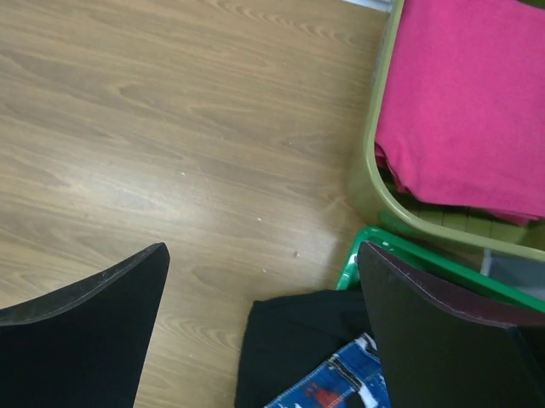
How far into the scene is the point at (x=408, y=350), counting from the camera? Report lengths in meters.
Close to 0.094 meters.
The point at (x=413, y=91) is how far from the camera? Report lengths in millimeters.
It's 372 millimeters away.
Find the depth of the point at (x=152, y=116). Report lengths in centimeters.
Looks like 46.6 centimeters.
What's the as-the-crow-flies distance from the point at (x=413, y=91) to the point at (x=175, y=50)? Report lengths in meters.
Just about 0.333 meters.
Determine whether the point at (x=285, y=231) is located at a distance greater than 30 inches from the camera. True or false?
false
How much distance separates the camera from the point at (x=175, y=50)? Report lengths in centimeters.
Roughly 48.1 centimeters from the viewpoint.
